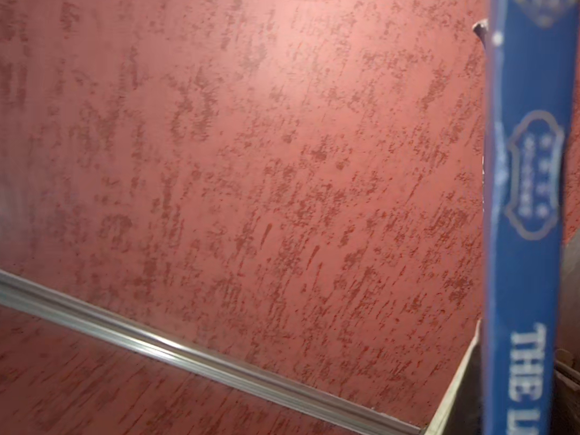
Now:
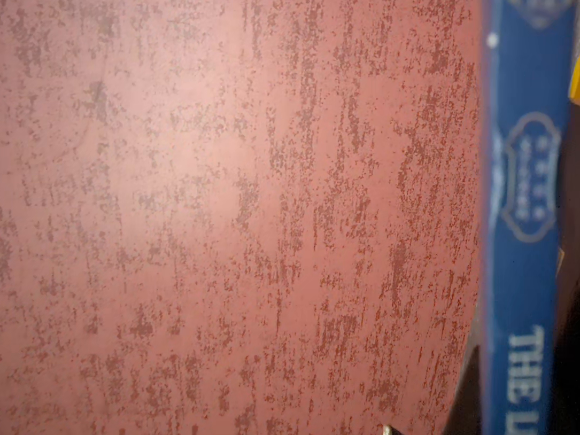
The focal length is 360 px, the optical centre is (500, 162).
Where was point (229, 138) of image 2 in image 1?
[446, 33]
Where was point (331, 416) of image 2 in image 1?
[413, 286]
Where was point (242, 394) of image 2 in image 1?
[360, 237]
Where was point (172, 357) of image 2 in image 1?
[328, 185]
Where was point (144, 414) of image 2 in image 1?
[290, 220]
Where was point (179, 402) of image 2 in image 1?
[316, 222]
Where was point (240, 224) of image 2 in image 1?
[423, 103]
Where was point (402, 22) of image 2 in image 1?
out of view
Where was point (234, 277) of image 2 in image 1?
[399, 143]
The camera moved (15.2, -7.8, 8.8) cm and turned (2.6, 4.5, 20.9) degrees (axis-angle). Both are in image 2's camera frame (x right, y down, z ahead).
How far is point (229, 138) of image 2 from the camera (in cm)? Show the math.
Same point in image 1: (446, 33)
Lens distortion: small, but non-square pixels can throw off triangulation
Depth by eye: about 42.5 cm
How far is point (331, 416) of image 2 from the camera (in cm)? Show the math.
Same point in image 1: (413, 286)
Lens distortion: small, but non-square pixels can throw off triangulation
Depth by eye: about 59.3 cm
